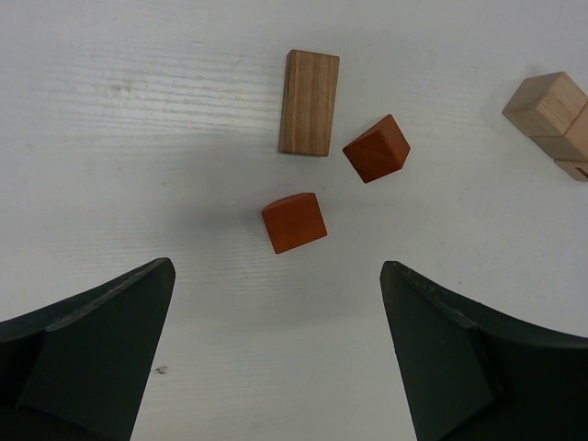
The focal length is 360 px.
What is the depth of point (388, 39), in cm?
22.7
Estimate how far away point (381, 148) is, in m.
0.23
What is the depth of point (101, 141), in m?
0.21
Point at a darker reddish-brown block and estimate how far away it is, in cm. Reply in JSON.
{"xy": [292, 220], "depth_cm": 22.4}
